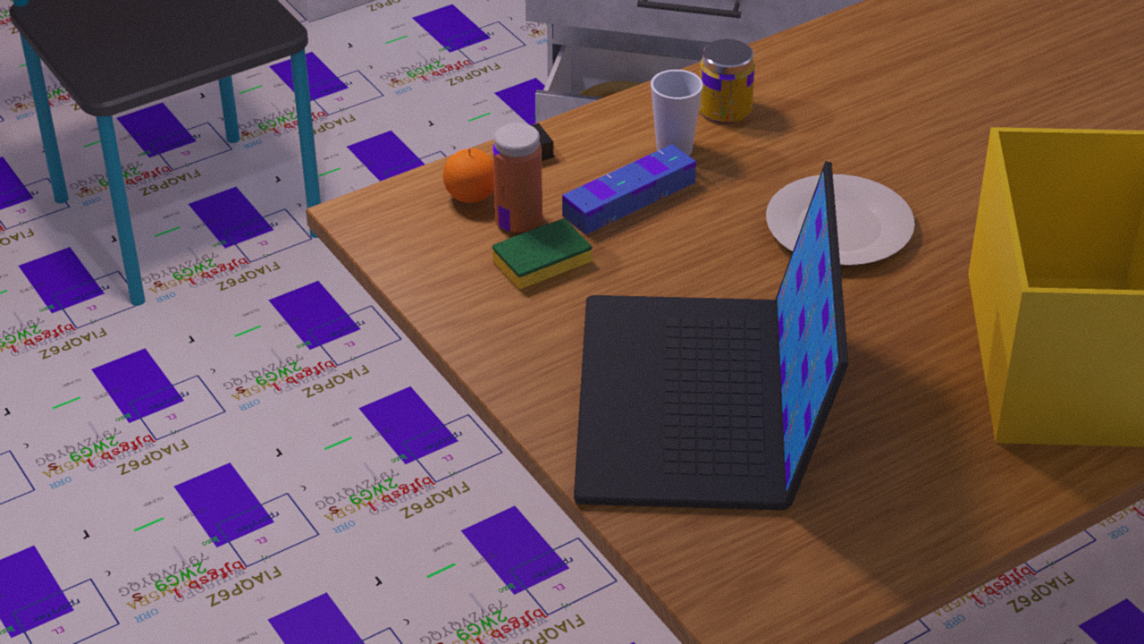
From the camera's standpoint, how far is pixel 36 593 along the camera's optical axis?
3.354 metres

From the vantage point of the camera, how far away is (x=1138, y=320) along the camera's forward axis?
2196 mm

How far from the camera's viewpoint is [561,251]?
8.347 ft

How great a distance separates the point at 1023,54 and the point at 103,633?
1.677m

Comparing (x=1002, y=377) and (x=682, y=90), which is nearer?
(x=1002, y=377)

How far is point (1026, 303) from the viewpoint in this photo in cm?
218.7

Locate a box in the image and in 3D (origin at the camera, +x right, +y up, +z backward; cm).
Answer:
(628,189), at (7.2, 16.9, -262.5)

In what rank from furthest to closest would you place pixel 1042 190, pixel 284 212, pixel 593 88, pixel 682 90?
pixel 284 212 → pixel 593 88 → pixel 682 90 → pixel 1042 190

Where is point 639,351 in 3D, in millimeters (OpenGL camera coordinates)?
(79, -34, -2423)

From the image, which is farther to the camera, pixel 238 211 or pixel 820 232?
pixel 238 211

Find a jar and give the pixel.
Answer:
(727,80)

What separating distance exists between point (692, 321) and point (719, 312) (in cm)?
3.8

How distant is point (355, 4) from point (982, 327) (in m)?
2.572

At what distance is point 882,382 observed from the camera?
2.398 m

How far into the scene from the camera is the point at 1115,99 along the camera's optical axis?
111.53 inches

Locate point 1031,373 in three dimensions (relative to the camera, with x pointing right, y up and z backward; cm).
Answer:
(50.1, -5.6, -225.1)

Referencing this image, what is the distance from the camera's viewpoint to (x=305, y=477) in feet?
11.659

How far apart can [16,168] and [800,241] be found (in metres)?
2.316

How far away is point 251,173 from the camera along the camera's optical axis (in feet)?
13.854
